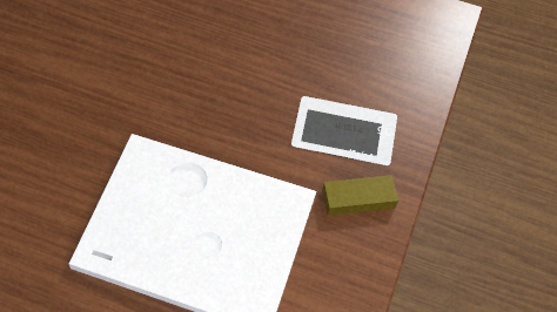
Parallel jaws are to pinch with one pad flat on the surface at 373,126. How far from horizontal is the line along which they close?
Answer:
90 deg
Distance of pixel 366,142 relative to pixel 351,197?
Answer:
0.065 m
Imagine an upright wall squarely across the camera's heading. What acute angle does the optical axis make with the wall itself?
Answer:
31 deg
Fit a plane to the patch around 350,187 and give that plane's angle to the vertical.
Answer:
90 deg
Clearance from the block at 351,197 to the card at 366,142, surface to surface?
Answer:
0.017 m
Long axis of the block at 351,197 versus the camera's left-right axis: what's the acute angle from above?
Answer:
9 deg
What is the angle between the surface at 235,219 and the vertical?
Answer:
90 deg
